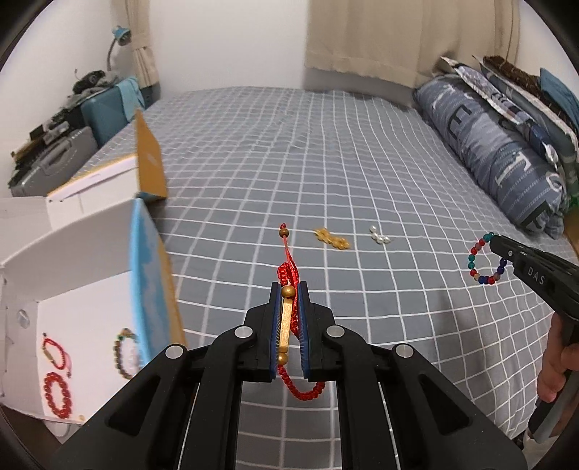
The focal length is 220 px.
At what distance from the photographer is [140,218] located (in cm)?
19.9

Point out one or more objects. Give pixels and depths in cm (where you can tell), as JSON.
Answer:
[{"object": "red cord bracelet", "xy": [287, 274]}, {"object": "yellow lid", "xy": [150, 159]}, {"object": "red bead bracelet", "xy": [56, 396]}, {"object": "grey checked bed", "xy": [289, 152], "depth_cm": 56.6}, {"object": "yellow bead bracelet", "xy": [332, 238]}, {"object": "open white box", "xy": [91, 325]}]

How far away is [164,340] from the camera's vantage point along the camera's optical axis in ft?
0.520

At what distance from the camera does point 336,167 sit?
52.1cm

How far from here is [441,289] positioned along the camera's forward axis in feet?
0.913

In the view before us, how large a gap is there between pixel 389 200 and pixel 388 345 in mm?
306

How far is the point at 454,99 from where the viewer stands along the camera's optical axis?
57.8cm

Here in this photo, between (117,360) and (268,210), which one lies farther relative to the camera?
(268,210)

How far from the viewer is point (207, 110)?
0.793 metres

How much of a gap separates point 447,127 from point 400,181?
1.638 ft

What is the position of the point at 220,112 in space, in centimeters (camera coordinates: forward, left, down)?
(78.3, 27.5, -51.4)

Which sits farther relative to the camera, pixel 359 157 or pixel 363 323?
pixel 359 157

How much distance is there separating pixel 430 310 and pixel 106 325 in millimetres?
457

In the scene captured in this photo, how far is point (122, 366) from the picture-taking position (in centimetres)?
18.3

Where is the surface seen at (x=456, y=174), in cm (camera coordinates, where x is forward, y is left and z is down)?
(57.2, -57.0, -21.4)

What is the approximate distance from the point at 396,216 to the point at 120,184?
575 millimetres

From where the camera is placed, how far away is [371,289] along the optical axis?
0.918ft

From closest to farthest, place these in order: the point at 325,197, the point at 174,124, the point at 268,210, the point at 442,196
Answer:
the point at 268,210, the point at 325,197, the point at 442,196, the point at 174,124
